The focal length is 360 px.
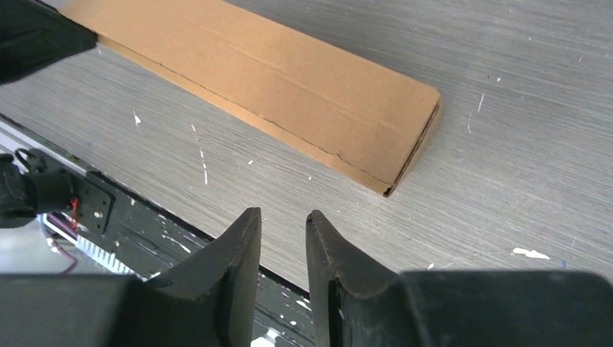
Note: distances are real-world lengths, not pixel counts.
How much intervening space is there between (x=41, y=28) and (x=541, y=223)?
1.433 feet

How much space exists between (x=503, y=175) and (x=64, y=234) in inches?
25.05

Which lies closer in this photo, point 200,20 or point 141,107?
point 200,20

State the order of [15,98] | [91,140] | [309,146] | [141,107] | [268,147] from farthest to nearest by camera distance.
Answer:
[15,98] → [91,140] → [141,107] → [268,147] → [309,146]

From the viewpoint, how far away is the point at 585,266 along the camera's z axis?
333 millimetres

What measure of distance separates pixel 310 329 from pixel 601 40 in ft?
1.326

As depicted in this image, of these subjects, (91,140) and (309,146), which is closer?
(309,146)

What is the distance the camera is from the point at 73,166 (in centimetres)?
54.6

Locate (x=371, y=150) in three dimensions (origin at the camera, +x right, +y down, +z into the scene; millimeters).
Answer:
(33, -12, 188)

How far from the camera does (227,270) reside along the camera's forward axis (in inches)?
3.19

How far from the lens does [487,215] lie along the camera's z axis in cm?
35.5

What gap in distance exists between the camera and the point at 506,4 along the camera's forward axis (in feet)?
1.089

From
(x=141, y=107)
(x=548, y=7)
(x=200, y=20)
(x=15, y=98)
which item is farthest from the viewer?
(x=15, y=98)

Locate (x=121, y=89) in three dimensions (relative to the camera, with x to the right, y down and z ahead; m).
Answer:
(-0.267, -0.120, 0.499)

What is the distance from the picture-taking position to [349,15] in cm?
38.0

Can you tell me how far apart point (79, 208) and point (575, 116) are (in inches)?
25.20

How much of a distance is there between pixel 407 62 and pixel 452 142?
3.64 inches

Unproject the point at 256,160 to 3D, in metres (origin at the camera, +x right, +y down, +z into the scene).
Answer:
(-0.062, -0.016, 0.435)

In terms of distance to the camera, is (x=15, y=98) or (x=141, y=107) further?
(x=15, y=98)

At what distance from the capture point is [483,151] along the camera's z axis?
35.1 centimetres

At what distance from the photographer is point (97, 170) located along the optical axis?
0.545 metres

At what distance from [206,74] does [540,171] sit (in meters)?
0.306

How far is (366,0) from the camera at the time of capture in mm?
373
